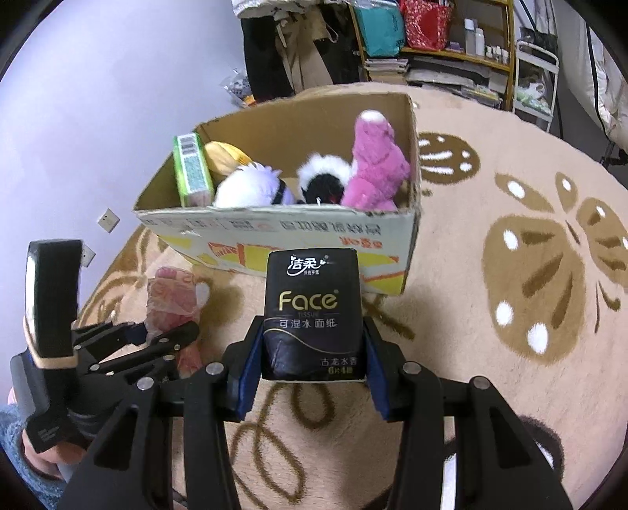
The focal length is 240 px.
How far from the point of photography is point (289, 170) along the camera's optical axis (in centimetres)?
28.9

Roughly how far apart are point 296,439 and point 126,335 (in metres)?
0.166

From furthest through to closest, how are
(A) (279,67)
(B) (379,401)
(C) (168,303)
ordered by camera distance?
(A) (279,67)
(C) (168,303)
(B) (379,401)

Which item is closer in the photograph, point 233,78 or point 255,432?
point 255,432

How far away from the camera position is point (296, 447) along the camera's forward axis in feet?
0.483

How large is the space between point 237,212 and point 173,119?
112.3 cm

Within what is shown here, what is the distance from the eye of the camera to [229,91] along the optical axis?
0.923m

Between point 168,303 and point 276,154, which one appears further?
point 276,154

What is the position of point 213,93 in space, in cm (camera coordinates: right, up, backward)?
(-49.6, 83.2, -92.1)

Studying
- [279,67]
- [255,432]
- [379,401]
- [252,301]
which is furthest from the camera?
[279,67]

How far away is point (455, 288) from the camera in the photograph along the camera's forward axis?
0.181 m

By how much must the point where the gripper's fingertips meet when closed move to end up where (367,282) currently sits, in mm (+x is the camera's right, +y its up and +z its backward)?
(41, 20, -55)

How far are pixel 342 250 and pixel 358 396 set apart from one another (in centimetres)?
11.6

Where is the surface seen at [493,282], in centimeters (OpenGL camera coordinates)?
(16.1, -2.0, -17.2)

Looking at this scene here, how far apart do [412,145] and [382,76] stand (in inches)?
41.17

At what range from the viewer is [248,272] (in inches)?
9.33

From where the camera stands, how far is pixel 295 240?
15.2cm

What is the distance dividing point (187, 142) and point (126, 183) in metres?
0.980

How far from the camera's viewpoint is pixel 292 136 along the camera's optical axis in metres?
0.239

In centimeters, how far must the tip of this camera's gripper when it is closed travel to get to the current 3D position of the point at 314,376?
3.8

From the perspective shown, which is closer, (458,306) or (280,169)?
(458,306)

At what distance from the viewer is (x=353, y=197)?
17.7cm

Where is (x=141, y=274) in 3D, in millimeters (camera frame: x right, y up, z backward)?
(-271, -23, -312)

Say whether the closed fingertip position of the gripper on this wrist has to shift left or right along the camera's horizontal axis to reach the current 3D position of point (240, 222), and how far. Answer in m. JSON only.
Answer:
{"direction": "left", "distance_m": 0.047}

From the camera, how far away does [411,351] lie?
6.55 inches

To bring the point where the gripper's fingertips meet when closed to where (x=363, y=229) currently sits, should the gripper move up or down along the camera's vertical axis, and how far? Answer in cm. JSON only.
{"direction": "up", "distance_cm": 5.2}

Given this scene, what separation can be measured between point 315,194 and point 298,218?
8.0 cm
